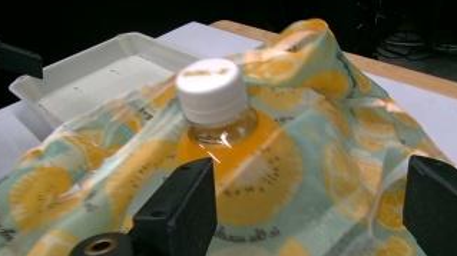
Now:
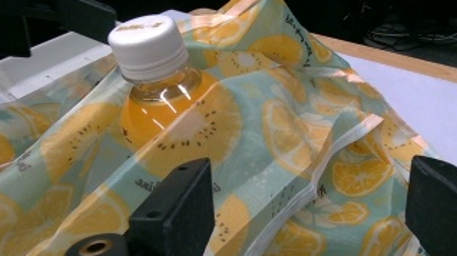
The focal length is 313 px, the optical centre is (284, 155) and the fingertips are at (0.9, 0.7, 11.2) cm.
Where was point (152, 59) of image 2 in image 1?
[217, 105]
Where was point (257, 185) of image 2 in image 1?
[316, 230]
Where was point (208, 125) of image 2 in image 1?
[271, 171]
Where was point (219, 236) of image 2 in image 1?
out of view
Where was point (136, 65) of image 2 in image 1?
[202, 110]
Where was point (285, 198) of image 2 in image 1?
[344, 244]
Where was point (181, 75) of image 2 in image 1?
[241, 117]
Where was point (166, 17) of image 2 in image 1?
[226, 60]
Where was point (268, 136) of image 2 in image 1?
[328, 181]
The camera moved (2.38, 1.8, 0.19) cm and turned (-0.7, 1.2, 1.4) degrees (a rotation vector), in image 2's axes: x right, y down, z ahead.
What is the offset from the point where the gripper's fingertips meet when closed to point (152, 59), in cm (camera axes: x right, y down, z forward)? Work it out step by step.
Same point in image 1: (217, 105)
Lens distortion: small
With the camera's turn undone = (217, 105) rotated by (0.7, -1.2, -1.4) degrees = (209, 103)
Disparity in x = 209 − 152 = 57 px
Pixels from centre = 209 − 284 = -75 px
Depth = (focal length × move right − pixels from centre × move ahead) / disparity = (313 × 2.38 − (-75) × 0.19) / 57 = (744.94 − (-14.25)) / 57 = 759.19 / 57 = 13.3 cm
Right of the camera = (x − centre x) × depth / focal length = (152 − 284) × 13.3 / 313 = -5.6 cm
Down from the camera = (y − centre y) × depth / focal length = (59 − 155) × 13.3 / 313 = -4.1 cm
From the fingertips = (right, down, depth) − fingertips = (-5.6, -4.1, 13.3) − (0.9, 0.7, 11.2) = (-6.5, -4.8, 2.1) cm
Between the fingers? no
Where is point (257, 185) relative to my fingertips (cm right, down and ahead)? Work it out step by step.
Same point in image 1: (316, 230)
Lens distortion: small
With the camera's turn undone = (316, 230) rotated by (0.7, -1.2, -1.4) degrees = (311, 225)
Disparity in x = 311 − 257 = 54 px
Pixels from centre = 311 − 284 = 27 px
Depth = (focal length × move right − pixels from centre × move ahead) / disparity = (313 × 2.38 − 27 × 0.19) / 54 = (744.94 − 5.13) / 54 = 739.81 / 54 = 13.7 cm
Right of the camera = (x − centre x) × depth / focal length = (257 − 284) × 13.7 / 313 = -1.2 cm
Down from the camera = (y − centre y) × depth / focal length = (185 − 155) × 13.7 / 313 = 1.3 cm
From the fingertips = (right, down, depth) − fingertips = (-1.2, 1.3, 13.7) − (0.9, 0.7, 11.2) = (-2.1, 0.6, 2.5) cm
Between the fingers? no
